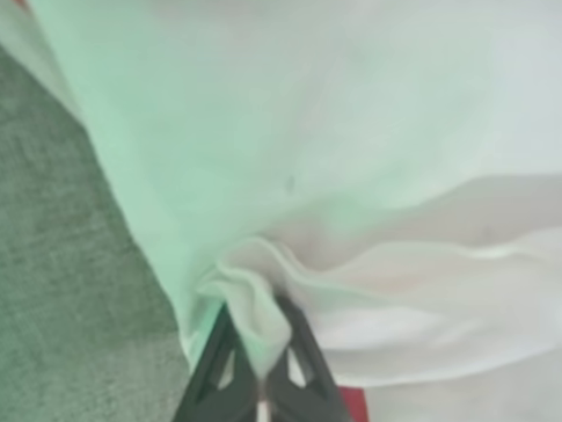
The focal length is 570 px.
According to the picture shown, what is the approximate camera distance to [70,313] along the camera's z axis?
102mm

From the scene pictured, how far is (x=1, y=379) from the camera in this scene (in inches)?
4.16

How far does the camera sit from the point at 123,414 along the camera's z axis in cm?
11.7

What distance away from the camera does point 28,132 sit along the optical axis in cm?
8.6

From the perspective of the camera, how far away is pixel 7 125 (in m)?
0.085

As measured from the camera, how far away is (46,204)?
92mm

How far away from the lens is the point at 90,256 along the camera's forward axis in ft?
0.320
